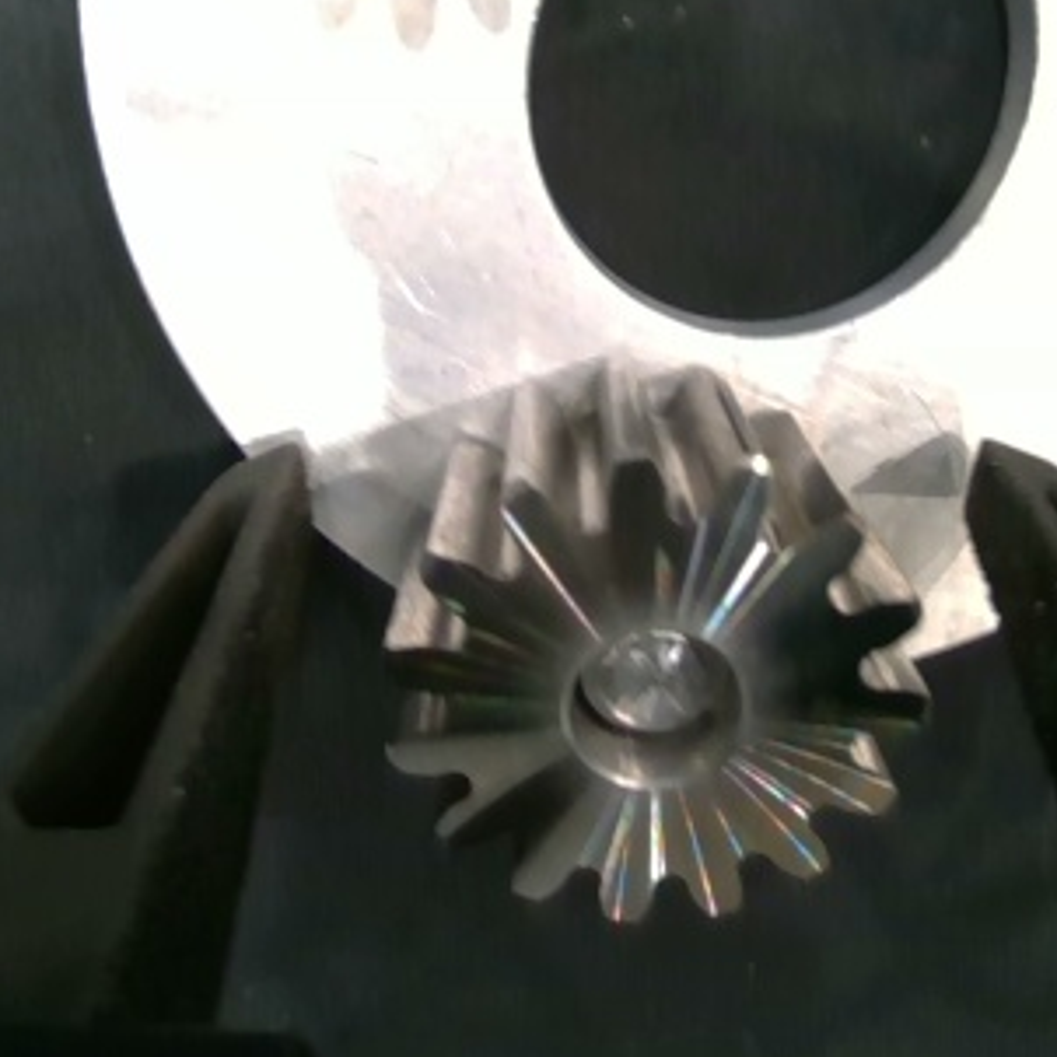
the blunt-toothed gear @ column 652, row 610 observed depth: 10 cm.
width of the blunt-toothed gear @ column 652, row 610 in scene: 5 cm.
